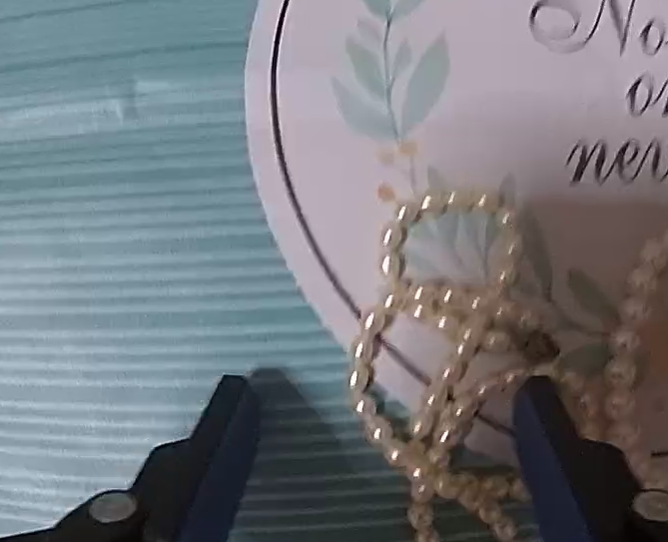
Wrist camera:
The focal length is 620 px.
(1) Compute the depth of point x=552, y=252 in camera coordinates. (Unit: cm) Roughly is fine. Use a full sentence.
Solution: The distance between the lens and point x=552, y=252 is 14 cm.
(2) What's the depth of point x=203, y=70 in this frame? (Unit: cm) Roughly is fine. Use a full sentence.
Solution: Point x=203, y=70 has a depth from the camera of 15 cm.
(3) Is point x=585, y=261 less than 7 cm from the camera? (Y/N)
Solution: N.
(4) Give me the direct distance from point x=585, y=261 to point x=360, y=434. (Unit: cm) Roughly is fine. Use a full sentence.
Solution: Between point x=585, y=261 and point x=360, y=434, the distance is 7 cm.
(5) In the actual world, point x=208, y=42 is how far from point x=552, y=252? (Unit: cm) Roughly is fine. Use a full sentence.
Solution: As the crow flies, point x=208, y=42 to point x=552, y=252 is 10 cm.
